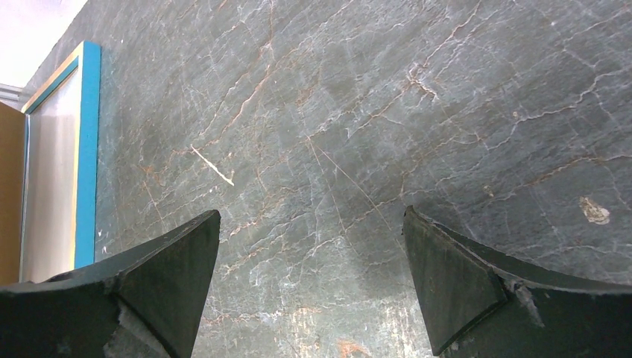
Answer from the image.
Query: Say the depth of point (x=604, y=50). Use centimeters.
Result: About 11.5 cm.
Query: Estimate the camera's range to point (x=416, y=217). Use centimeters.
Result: About 13.0 cm.
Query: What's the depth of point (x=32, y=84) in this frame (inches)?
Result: About 26.8 in.
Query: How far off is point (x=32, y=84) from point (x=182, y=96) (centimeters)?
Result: About 63.3 cm.
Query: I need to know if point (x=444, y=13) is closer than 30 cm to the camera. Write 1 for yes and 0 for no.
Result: 1
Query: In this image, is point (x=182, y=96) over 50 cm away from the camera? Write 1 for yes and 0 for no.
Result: 0
